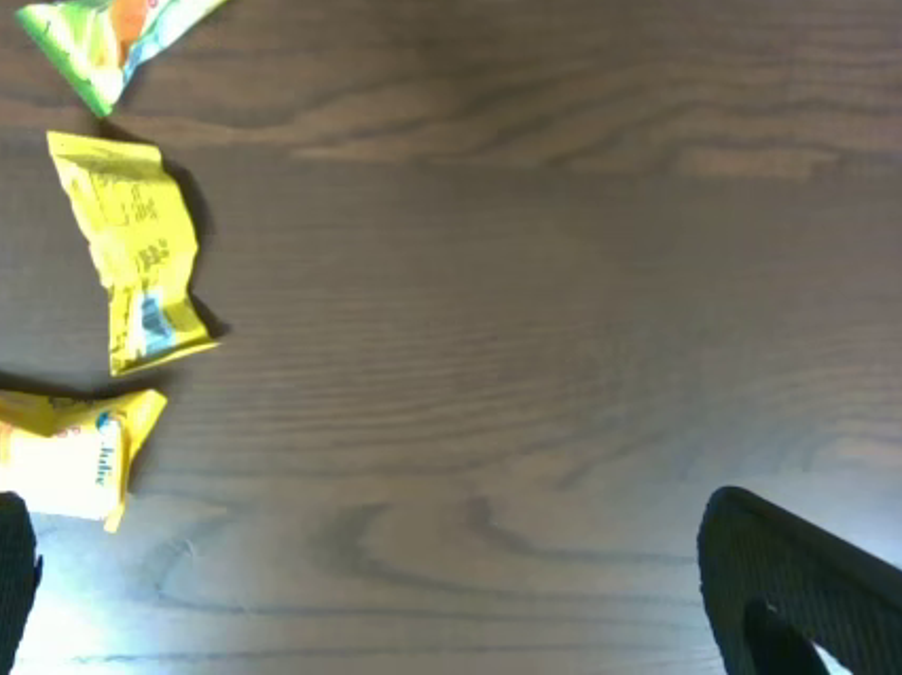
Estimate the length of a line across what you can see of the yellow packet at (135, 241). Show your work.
Physical size ~ 10.5 cm
Edges: (108, 142), (168, 359)
Size in pixels = sqrt((168 - 108)**2 + (359 - 142)**2) = 225 px
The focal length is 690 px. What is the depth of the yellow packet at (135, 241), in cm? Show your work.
Distance from the camera = focal length * physical size / size in pixels = 690 * 10.5 / 225 = 32.2 cm
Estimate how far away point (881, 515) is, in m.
0.427
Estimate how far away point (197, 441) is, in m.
0.340
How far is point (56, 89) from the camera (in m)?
0.331
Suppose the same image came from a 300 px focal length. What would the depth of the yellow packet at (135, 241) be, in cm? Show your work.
Distance from the camera = focal length * physical size / size in pixels = 300 * 10.5 / 225 = 14.0 cm
